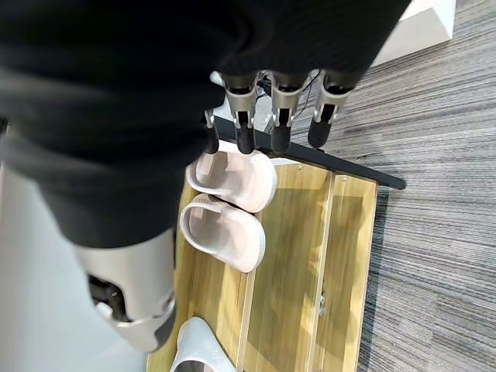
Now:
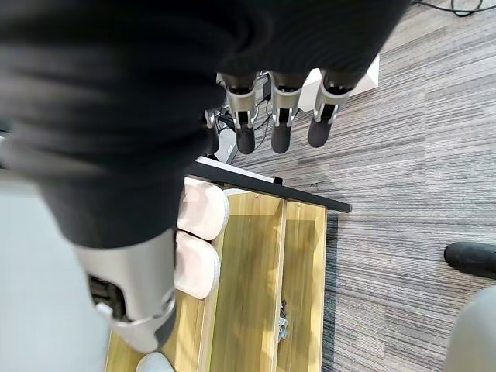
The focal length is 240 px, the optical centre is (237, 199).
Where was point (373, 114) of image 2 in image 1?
[444, 73]
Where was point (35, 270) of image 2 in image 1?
hidden
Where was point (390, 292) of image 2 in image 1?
[446, 279]
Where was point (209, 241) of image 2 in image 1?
[253, 213]
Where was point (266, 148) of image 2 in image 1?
[307, 116]
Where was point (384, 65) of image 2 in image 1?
[461, 12]
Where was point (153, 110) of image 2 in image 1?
on the gripper
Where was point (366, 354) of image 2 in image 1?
[410, 340]
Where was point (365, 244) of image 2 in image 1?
[420, 225]
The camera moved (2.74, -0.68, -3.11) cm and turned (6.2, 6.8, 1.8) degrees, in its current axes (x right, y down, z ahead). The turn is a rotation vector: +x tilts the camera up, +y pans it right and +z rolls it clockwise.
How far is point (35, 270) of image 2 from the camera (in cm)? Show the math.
In image 1: hidden, so can't triangulate
Estimated depth ≈ 41.6 cm
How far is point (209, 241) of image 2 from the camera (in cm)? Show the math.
In image 1: (253, 213)
Lens distortion: small
With the camera's turn undone = (253, 213) rotated by (-6.2, -6.8, -1.8) degrees = (225, 239)
Shift in x = 225 − 209 = 16 px
Pixels from centre = 225 − 237 = -12 px
Depth = (focal length × move right − pixels from centre × move ahead) / shift = (240 × 2.74 − (-12) × (-3.11)) / 16 = (657.6 − 37.32) / 16 = 620.28 / 16 = 38.8 cm
